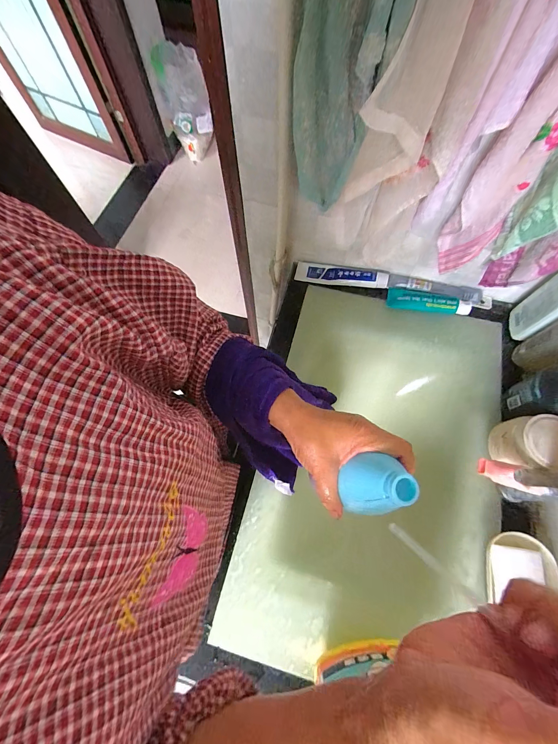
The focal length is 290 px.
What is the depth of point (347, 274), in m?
0.675
